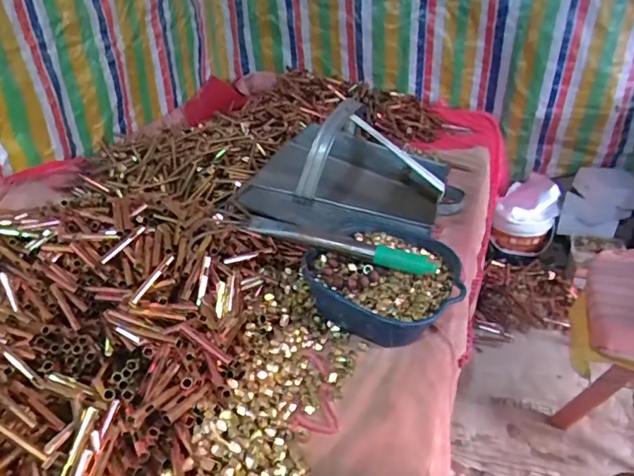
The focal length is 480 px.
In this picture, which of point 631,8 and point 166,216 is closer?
point 166,216

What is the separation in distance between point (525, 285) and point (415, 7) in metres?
0.927

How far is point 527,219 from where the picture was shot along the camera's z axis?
158.4cm

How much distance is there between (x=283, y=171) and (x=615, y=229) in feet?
4.127

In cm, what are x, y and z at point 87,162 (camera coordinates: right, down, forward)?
(-57.7, -19.0, 119.3)

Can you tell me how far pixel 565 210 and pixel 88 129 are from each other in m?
1.522

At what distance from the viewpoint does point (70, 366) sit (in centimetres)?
60.3

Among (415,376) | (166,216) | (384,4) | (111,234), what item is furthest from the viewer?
(384,4)

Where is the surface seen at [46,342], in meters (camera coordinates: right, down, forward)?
(-0.355, 0.137, 0.624)

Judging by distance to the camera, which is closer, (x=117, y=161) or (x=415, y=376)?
(x=415, y=376)

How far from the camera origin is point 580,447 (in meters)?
1.055

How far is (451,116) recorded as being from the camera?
1.582 meters

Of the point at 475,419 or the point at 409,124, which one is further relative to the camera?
the point at 409,124

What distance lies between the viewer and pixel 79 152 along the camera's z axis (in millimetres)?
1228

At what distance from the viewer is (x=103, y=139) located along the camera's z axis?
50.26 inches

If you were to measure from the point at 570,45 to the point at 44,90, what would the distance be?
5.292 ft

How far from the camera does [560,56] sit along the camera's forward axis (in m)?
1.629

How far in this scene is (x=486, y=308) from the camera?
1.463 m

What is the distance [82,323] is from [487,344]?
3.511 feet

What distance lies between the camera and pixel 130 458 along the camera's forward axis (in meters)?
0.499

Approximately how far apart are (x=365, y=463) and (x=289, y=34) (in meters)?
1.397

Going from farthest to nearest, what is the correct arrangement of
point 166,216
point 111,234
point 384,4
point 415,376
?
point 384,4 > point 166,216 > point 111,234 > point 415,376

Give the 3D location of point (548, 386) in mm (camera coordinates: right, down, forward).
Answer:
(586, 376, 1202)
